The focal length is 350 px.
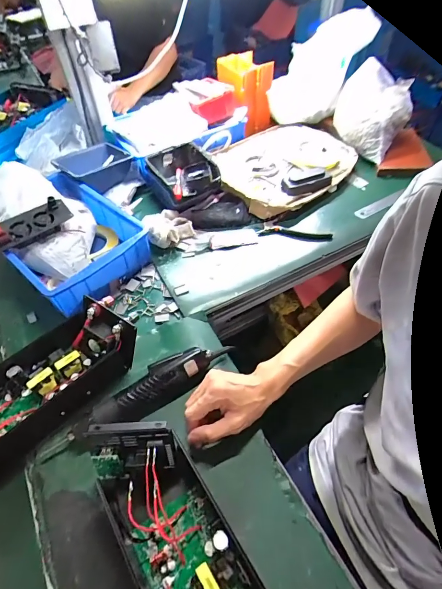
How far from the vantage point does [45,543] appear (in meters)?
0.40

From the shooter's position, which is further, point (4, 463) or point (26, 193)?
point (26, 193)

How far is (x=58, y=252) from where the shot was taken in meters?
0.62

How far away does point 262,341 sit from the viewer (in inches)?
47.88

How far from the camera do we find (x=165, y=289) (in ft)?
2.05

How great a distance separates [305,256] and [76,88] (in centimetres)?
58.1

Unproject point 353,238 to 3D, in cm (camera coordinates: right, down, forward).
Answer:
(24.7, -10.4, 65.8)

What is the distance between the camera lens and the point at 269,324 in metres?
1.20

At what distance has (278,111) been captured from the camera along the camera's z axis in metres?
0.86

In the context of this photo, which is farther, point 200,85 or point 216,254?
point 200,85

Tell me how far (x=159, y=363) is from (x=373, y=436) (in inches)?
11.63

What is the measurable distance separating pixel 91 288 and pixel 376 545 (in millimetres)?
549

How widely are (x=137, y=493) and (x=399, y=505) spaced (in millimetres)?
318

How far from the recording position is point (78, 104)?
76.7 cm

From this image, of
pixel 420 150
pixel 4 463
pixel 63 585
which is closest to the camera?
pixel 63 585

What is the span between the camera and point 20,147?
762mm

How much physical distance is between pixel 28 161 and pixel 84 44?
28.7 cm

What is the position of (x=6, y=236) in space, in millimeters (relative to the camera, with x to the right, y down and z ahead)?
(-351, -95, 577)

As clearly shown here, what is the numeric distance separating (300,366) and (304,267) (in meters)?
0.23

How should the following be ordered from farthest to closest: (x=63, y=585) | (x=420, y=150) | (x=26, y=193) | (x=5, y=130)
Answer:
(x=5, y=130) → (x=420, y=150) → (x=26, y=193) → (x=63, y=585)

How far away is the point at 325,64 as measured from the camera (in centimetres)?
80.6

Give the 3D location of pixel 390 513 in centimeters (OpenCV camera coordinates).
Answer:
(20.6, 26.6, 42.8)

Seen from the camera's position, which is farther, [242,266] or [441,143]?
[441,143]
